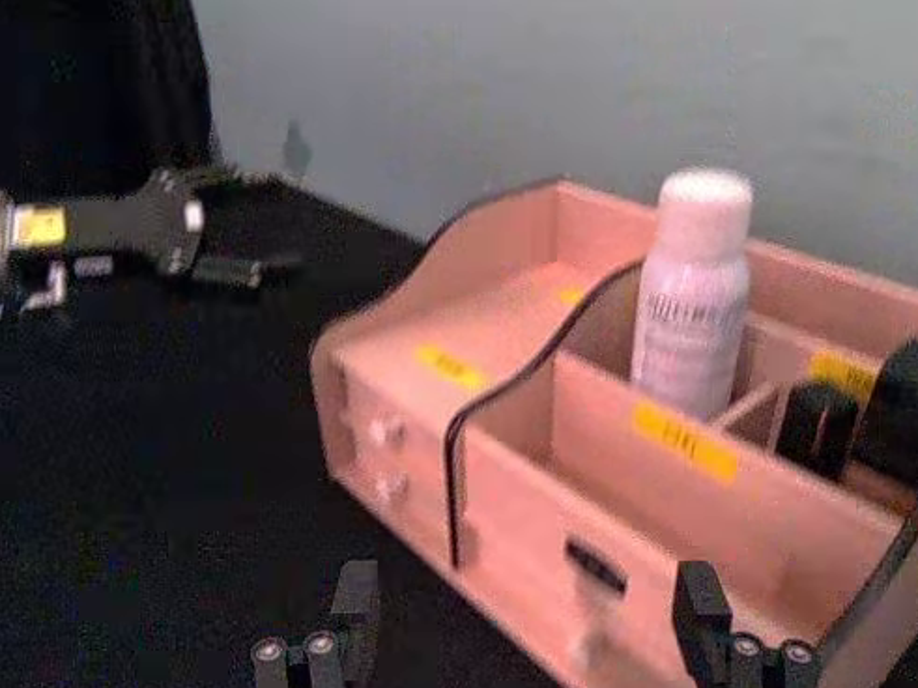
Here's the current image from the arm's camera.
[INFO] the bottle len (meters): 0.099
[INFO] the bottle measured width (meters): 0.042
[INFO] the bottle camera distance (meters): 0.286
